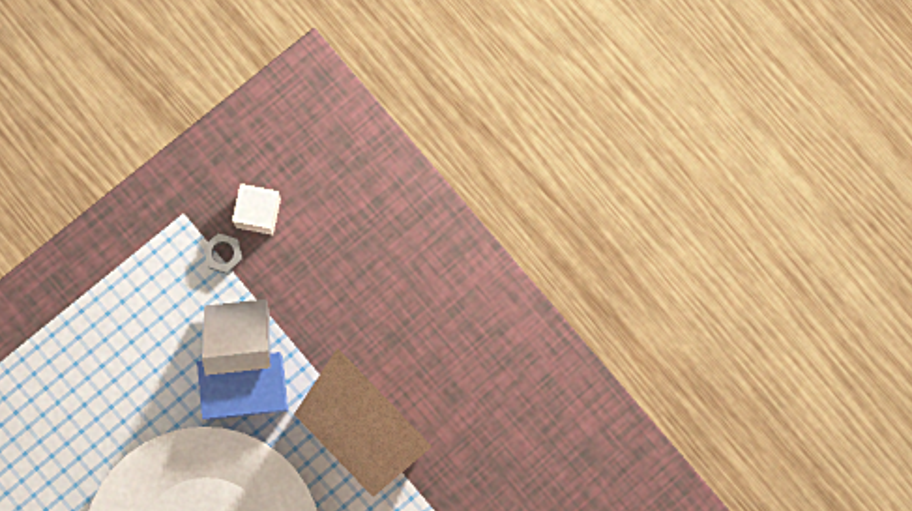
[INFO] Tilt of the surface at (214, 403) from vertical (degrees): 90 degrees
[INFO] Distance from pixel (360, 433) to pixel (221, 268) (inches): 8.5 in
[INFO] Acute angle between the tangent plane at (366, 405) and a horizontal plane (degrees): 73 degrees
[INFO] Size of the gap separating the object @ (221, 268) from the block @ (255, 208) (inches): 0.5 in
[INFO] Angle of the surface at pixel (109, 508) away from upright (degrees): 71 degrees
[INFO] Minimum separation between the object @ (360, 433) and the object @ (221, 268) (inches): 5.3 in
